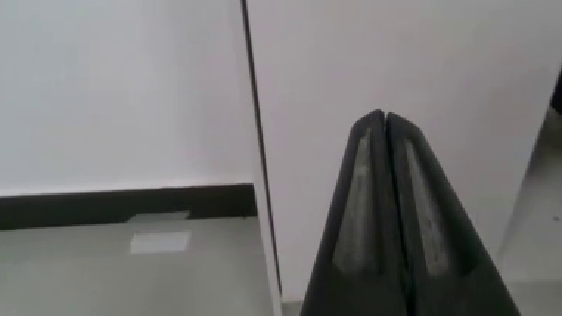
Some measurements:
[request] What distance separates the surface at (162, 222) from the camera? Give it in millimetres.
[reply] 976 millimetres
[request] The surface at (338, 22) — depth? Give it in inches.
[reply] 13.4 inches
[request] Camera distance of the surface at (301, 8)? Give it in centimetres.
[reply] 33.1 centimetres
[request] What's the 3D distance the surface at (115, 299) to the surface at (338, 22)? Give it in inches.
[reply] 27.3 inches
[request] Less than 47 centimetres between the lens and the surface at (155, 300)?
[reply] no
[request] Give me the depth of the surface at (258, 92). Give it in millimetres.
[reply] 375 millimetres
